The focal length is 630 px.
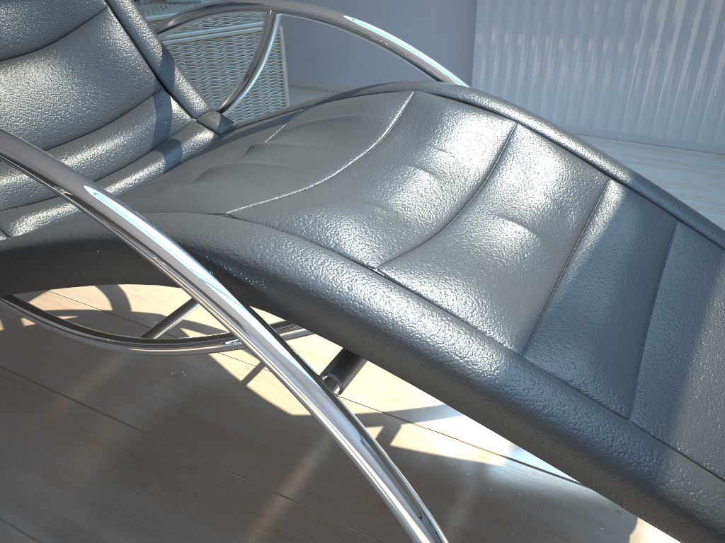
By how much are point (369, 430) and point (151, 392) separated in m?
0.46

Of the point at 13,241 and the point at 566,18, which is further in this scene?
the point at 566,18

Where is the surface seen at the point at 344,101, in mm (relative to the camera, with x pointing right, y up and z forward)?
(-34, 322, 1186)

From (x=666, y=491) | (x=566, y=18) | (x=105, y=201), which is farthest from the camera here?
(x=566, y=18)

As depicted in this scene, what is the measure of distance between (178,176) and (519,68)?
172 cm

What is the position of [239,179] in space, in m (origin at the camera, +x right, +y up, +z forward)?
(-0.18, 0.14, 0.93)

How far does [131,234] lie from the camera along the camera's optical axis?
2.14ft

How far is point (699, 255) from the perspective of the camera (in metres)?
0.97

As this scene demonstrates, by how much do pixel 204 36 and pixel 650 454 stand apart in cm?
204

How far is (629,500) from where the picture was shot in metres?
0.61

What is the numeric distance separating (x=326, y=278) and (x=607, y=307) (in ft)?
1.24

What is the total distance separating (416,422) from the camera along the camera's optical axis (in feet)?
3.91

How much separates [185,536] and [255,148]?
2.14ft

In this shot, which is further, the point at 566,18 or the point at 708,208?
the point at 566,18

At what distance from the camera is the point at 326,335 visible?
659 millimetres

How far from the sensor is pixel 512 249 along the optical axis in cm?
83

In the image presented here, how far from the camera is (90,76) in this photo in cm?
133

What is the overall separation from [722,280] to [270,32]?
0.99 m

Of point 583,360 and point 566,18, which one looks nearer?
point 583,360

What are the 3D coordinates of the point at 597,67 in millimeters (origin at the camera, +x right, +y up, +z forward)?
(866, 754, 2317)

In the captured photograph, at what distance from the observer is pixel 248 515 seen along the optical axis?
1028mm

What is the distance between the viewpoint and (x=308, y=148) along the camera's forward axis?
1038mm

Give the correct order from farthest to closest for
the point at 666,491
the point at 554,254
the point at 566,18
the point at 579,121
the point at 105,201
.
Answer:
the point at 579,121 → the point at 566,18 → the point at 554,254 → the point at 105,201 → the point at 666,491
